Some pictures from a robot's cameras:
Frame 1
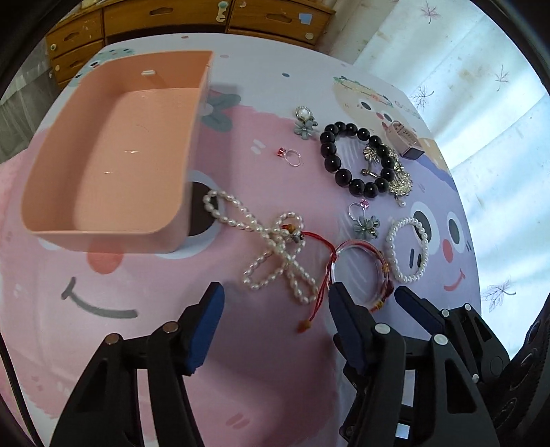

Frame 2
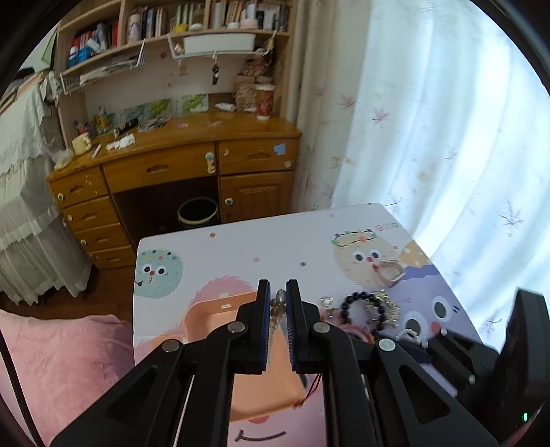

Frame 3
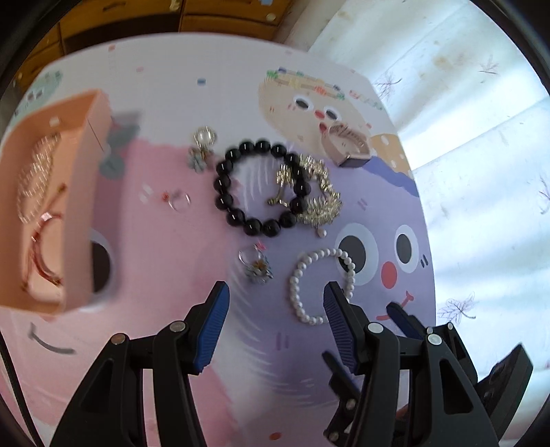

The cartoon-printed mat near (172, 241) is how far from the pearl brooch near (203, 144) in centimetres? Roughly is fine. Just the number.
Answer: 9
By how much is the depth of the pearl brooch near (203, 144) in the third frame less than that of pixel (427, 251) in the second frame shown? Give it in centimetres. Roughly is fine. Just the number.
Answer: 28
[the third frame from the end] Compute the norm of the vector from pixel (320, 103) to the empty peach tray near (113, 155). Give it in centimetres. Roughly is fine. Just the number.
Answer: 23
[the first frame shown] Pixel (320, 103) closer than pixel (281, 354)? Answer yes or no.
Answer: no
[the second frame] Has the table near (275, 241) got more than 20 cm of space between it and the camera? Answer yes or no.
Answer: yes
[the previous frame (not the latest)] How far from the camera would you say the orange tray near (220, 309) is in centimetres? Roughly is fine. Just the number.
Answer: 31
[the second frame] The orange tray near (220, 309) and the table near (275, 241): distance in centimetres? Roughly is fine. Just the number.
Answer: 19
